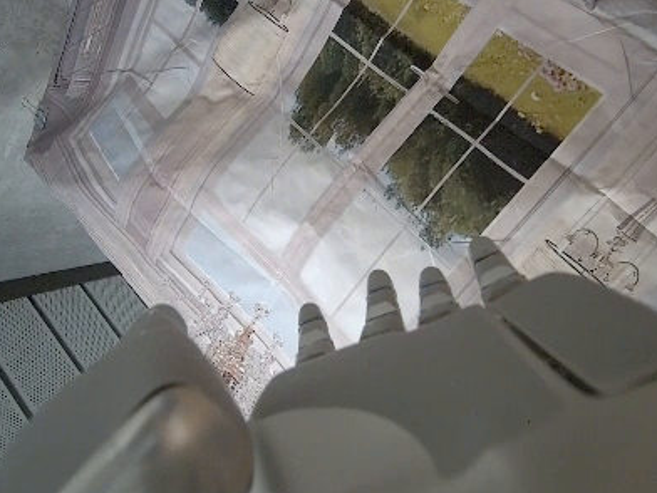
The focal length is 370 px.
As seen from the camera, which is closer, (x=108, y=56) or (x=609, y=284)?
(x=609, y=284)

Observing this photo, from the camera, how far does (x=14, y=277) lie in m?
1.32

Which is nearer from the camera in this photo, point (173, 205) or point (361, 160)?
point (361, 160)

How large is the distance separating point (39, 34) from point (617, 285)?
46.89 inches

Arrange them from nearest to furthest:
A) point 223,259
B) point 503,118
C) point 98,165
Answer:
1. point 503,118
2. point 223,259
3. point 98,165

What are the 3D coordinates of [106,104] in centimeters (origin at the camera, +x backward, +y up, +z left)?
(-75.3, 26.7, 45.5)

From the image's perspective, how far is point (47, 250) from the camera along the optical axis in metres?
1.35

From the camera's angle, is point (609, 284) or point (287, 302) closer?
point (609, 284)

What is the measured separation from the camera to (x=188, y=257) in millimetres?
641

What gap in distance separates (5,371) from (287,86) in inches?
47.21

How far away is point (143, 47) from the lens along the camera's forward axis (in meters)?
0.73

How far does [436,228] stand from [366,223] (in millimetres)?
90

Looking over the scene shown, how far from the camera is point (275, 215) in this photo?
0.55 m

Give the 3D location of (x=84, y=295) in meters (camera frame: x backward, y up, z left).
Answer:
(-1.482, -0.182, 0.981)

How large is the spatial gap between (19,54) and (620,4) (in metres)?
1.14

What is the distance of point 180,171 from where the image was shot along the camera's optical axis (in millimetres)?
627

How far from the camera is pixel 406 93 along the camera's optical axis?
1.676ft

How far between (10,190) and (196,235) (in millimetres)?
850

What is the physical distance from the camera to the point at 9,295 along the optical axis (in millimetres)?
1270

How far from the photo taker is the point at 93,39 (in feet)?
2.53

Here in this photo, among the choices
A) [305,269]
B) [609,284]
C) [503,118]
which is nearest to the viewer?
[609,284]

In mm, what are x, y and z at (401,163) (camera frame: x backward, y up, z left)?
(-494, 101, -96)

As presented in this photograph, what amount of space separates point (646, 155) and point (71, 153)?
954mm
